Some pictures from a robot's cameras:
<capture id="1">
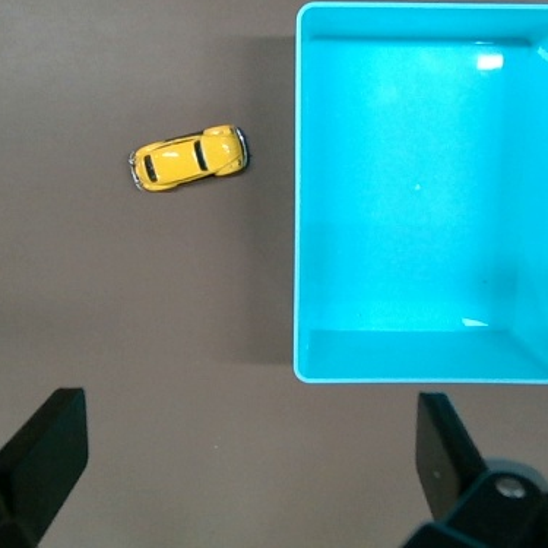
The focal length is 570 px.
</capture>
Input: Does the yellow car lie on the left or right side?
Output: Left
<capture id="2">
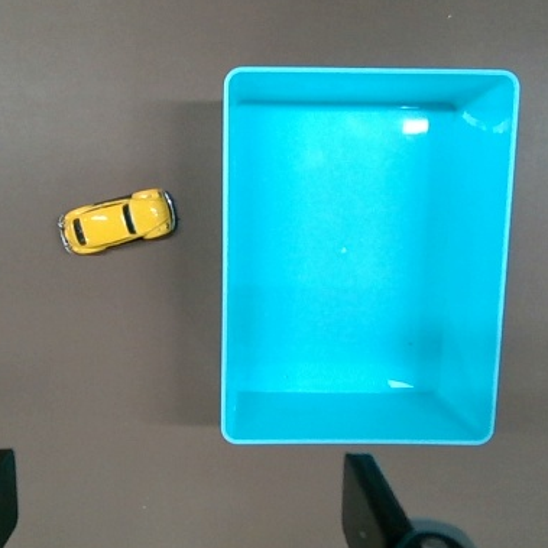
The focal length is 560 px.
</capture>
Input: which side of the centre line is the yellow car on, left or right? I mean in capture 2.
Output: Left
